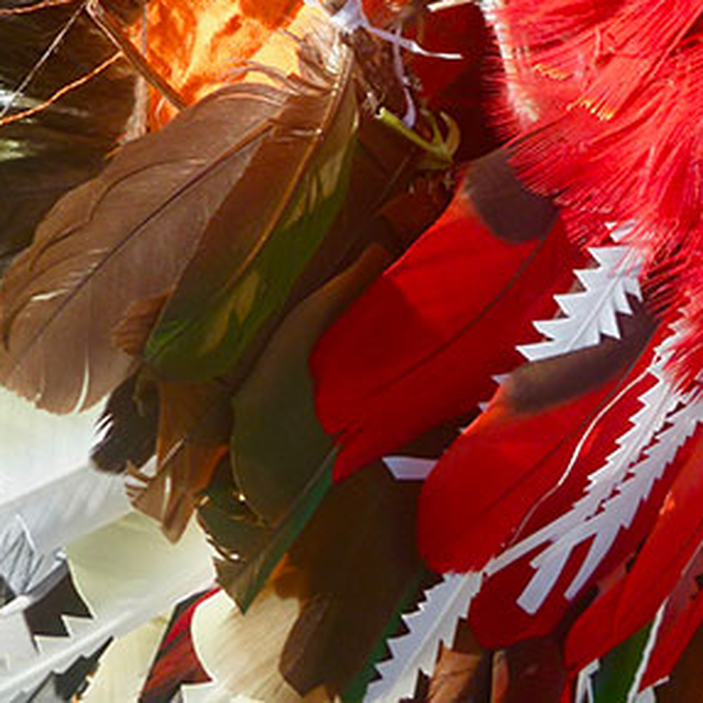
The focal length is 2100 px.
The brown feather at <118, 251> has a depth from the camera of 0.578 m.
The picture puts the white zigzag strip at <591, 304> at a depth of 0.595 m.
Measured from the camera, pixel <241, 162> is 0.585 m away.
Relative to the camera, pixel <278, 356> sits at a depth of 0.589 m.
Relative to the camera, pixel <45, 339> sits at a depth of 0.570 m.
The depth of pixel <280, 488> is 0.588 m.
